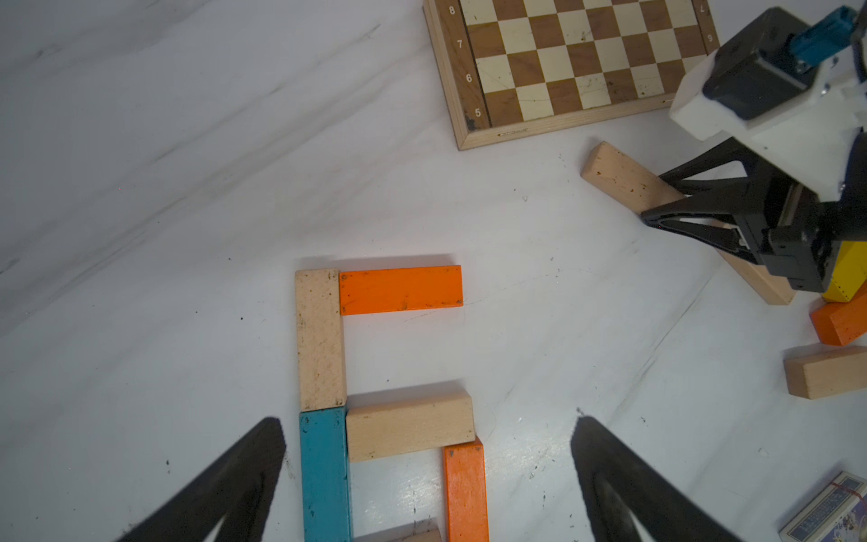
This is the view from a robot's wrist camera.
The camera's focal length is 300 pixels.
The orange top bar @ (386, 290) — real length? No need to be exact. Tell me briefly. About 88 mm, I think.
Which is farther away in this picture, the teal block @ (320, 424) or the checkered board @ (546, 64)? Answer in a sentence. It's the checkered board.
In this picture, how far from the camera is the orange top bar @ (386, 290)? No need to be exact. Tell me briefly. 219 mm from the camera.
